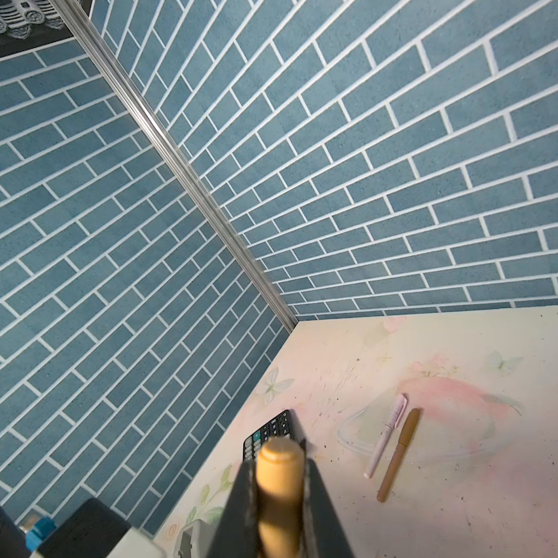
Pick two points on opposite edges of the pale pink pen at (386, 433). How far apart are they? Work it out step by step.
True size ≈ 13.7 cm
Opposite edges: (366, 478), (404, 395)
Apparent size = √((404 − 366)² + (478 − 395)²) = 91 px
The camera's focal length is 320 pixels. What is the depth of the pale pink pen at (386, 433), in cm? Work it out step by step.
Distance = focal length × true size ÷ apparent size = 320 × 13.7 ÷ 91 = 48.2 cm
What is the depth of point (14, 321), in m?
0.575
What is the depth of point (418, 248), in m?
0.582
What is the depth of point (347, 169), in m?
0.561
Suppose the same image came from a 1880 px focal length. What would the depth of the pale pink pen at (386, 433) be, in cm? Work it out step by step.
Distance = focal length × true size ÷ apparent size = 1880 × 13.7 ÷ 91 = 283.0 cm
